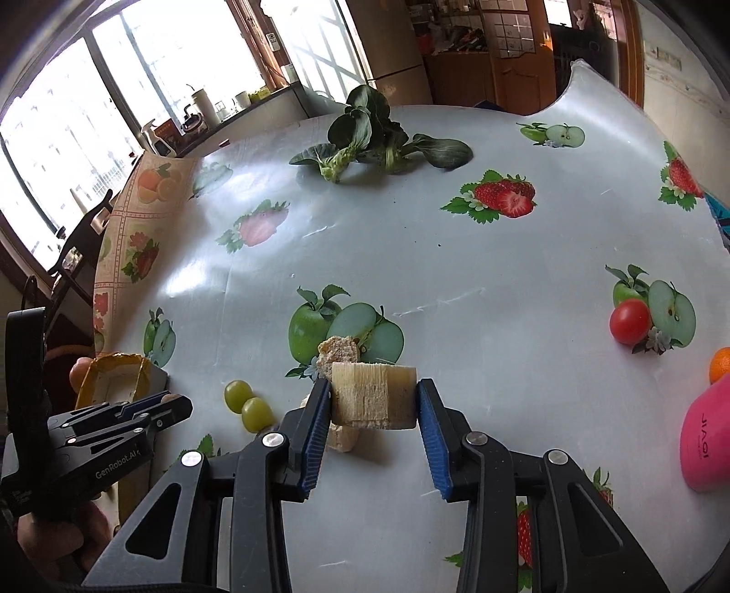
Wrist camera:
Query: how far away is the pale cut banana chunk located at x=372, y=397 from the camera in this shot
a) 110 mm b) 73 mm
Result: a
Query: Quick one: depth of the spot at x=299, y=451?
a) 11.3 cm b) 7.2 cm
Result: b
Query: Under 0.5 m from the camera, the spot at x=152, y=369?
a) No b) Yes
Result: b
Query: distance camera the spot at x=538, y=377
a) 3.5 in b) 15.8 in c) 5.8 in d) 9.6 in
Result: c
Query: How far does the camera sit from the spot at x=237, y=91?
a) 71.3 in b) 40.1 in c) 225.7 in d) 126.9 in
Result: b
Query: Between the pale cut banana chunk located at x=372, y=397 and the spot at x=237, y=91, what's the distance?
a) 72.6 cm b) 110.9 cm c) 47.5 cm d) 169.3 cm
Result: d
